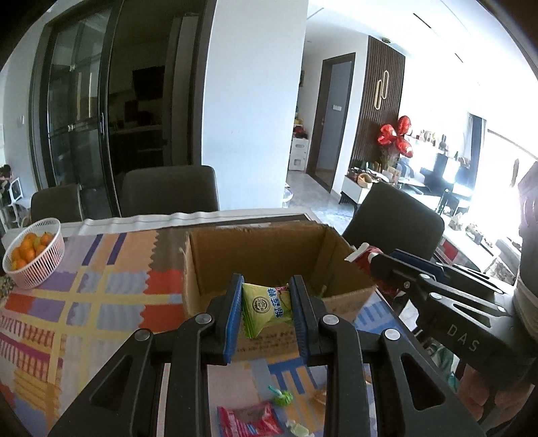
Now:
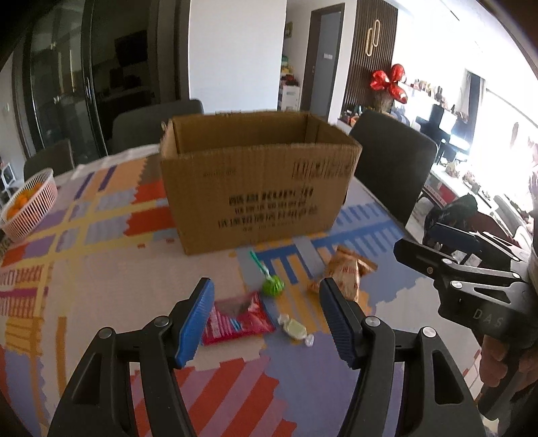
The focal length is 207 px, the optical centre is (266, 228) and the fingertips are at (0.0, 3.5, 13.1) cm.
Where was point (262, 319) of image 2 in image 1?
[273, 424]
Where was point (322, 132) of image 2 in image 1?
[338, 252]
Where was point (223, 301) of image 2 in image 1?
[240, 409]
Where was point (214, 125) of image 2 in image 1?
[232, 241]
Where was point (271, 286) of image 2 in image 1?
[282, 401]
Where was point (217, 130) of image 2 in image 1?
[237, 245]
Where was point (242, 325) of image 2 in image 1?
[257, 430]
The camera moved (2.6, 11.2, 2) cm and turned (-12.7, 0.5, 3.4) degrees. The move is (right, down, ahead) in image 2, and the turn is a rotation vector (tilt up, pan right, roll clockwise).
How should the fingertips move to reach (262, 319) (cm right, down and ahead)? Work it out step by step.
In image 1: (273, 424)
Lens distortion: too large to triangulate
Estimated depth ≈ 21.0 cm
Right of the camera ≈ -0.4 cm
Down from the camera ≈ 9.9 cm
Offset = (right, down, depth) - fingertips = (-0.4, 9.9, 21.0) - (0.0, 3.5, 13.1) = (-0.4, 6.4, 7.9) cm
Is that point where the fingertips would close? no
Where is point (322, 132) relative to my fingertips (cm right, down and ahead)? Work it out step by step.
In image 1: (338, 252)
Lens distortion: too large to triangulate
Estimated depth ≈ 29.6 cm
Right of the camera ≈ 8.9 cm
Down from the camera ≈ -15.4 cm
Offset = (right, down, depth) - fingertips = (8.9, -15.4, 29.6) - (0.0, 3.5, 13.1) = (8.9, -18.9, 16.5) cm
Is that point where the fingertips would close? no
